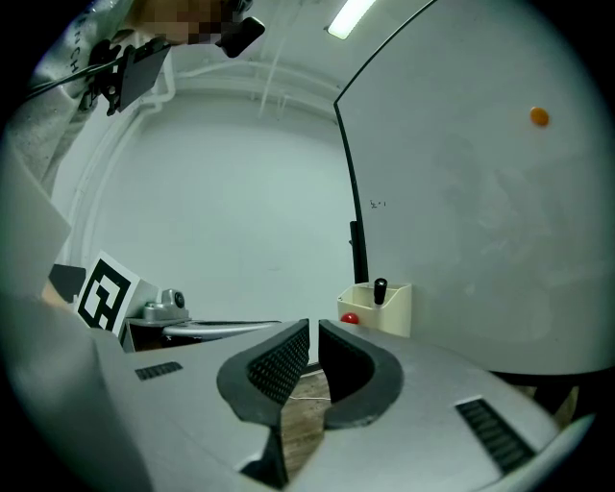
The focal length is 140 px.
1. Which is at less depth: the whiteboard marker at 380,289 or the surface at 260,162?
the whiteboard marker at 380,289
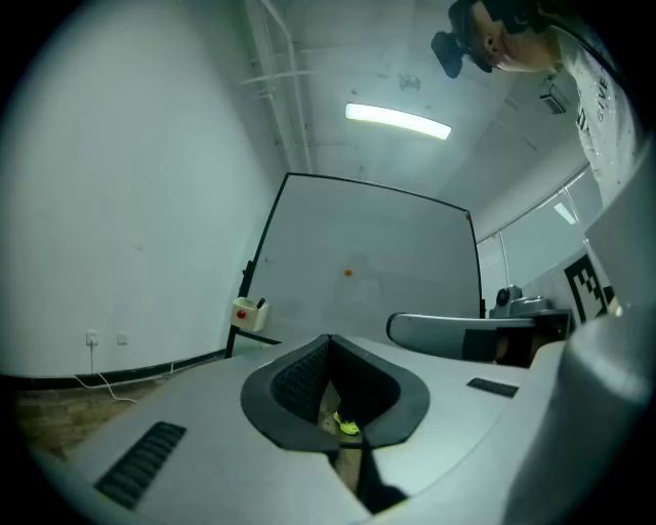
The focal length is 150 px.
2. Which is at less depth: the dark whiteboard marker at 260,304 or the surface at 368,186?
the dark whiteboard marker at 260,304
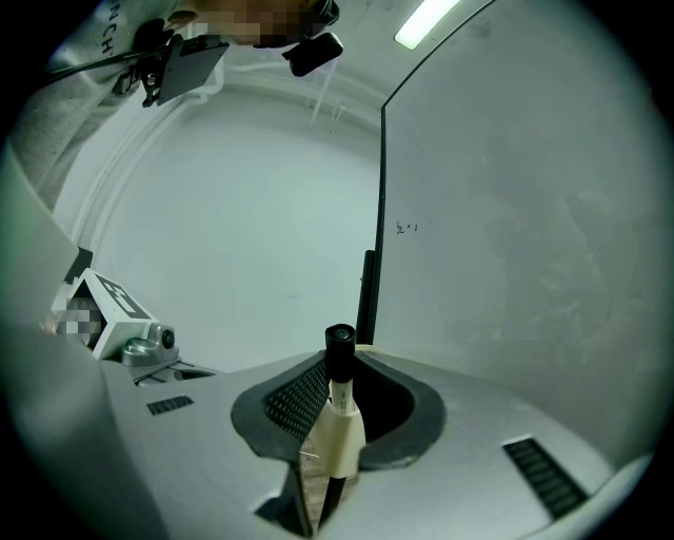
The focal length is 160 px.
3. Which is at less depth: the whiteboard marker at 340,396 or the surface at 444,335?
the whiteboard marker at 340,396
